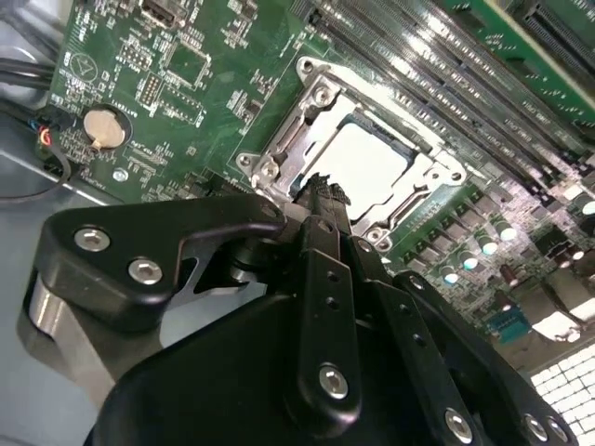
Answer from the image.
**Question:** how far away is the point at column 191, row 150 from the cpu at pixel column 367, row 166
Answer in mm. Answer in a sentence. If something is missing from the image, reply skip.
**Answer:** Measured point to point, the cpu at pixel column 367, row 166 and the point at column 191, row 150 are 90 mm apart.

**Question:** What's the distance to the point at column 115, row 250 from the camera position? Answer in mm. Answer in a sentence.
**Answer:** The camera is separated from the point at column 115, row 250 by 71 mm.

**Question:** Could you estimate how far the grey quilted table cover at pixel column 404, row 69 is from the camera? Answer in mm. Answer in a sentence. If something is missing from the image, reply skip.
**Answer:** skip

